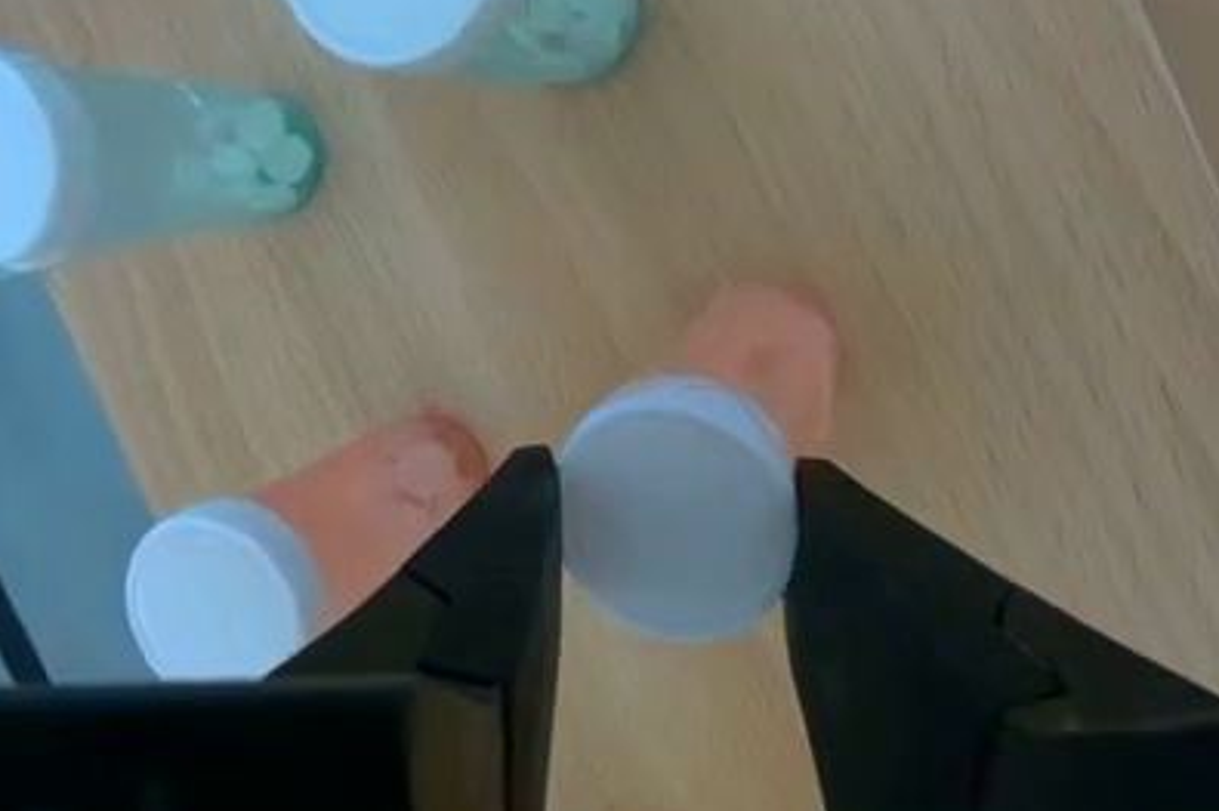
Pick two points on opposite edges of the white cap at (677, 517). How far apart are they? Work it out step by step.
Physical span ≈ 2.7 cm
Edges: (677, 377), (677, 639)
Span in the image = 639 - 377 = 262 px
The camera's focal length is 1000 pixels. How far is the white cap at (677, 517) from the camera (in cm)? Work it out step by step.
Depth = focal length * physical span / span in the image = 1000 * 2.7 / 262 = 10.3 cm
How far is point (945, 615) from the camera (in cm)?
6.8
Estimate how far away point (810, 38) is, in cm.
15.0
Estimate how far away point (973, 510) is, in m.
0.155
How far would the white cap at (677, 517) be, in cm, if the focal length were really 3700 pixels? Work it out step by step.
Depth = focal length * physical span / span in the image = 3700 * 2.7 / 262 = 38.1 cm
